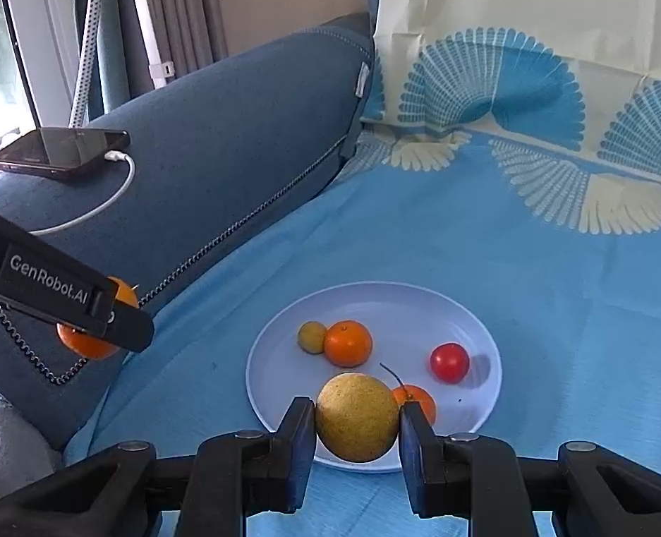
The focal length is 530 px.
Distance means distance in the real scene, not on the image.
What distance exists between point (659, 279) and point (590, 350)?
0.461 ft

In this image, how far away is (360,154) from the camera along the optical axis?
2.411 ft

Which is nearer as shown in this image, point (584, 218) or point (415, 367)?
point (415, 367)

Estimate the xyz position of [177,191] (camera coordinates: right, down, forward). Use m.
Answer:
(-0.145, -0.073, 0.482)

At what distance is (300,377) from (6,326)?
23.7 cm

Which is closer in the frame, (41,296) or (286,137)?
(41,296)

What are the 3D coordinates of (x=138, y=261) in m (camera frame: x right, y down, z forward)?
(-0.172, -0.007, 0.453)

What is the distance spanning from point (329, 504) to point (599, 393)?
0.230 meters

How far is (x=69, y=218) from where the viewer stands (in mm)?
398

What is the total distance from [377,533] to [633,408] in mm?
224

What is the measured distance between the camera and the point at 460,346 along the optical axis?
0.400 meters

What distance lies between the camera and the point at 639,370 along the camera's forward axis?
1.266 ft

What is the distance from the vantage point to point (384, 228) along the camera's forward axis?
0.580 meters

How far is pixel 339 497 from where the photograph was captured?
33.3 cm

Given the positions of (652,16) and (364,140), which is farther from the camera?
(364,140)

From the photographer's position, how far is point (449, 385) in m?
0.397

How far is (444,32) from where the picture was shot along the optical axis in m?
0.659

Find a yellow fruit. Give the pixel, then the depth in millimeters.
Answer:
[356, 416], 130 millimeters
